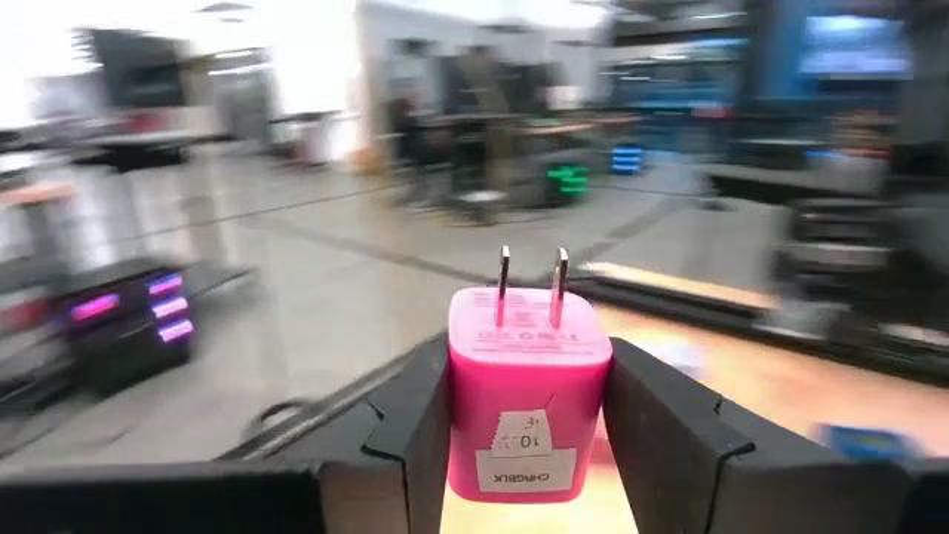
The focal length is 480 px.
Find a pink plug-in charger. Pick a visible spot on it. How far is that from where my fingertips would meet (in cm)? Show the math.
Where the fingertips would meet: pixel (522, 356), depth: about 11.0 cm
Pink plug-in charger: pixel (530, 393), depth: about 9.3 cm
Forward = object depth - fingertip depth = 9.3 - 11.0 = -1.7 cm
Right of the fingertips: about 0.0 cm
Down from the fingertips: about 0.4 cm
Straight-line distance = sqrt(forward^2 + right^2 + down^2) = sqrt((-1.7)^2 + 0.0^2 + 0.4^2) = 1.7 cm
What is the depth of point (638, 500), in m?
0.08
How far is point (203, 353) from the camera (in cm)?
232.3
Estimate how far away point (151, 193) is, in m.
3.25
